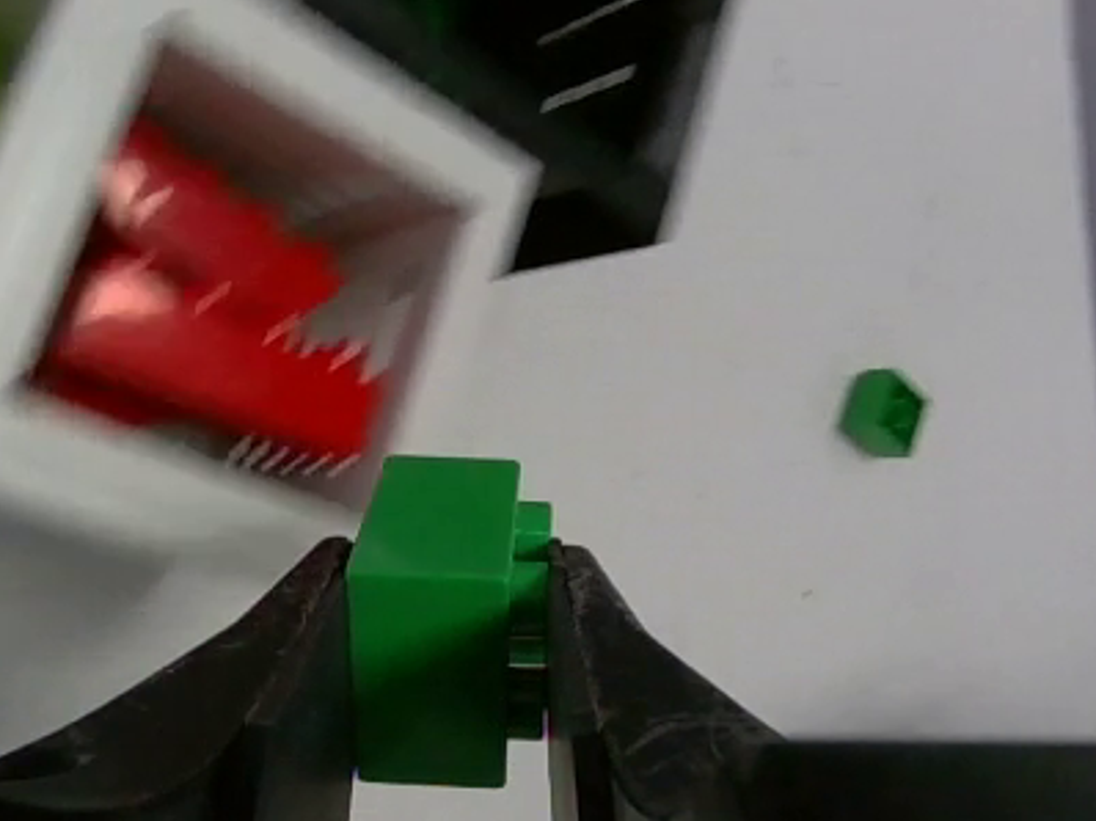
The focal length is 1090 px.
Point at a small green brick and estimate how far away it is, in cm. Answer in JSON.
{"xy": [885, 409], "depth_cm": 51.3}
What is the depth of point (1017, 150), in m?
0.624
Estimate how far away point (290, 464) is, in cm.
23.0
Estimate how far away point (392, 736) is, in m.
0.134
